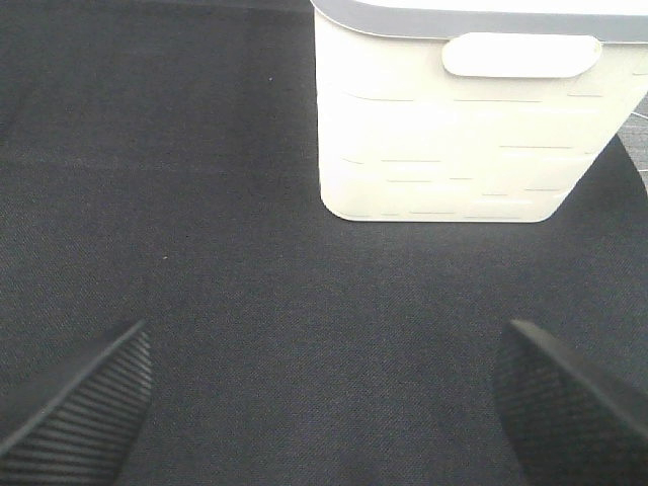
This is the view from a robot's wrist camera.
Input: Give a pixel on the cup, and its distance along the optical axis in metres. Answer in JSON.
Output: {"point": null, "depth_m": null}
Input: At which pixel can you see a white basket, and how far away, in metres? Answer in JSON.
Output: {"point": [434, 142], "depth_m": 0.356}
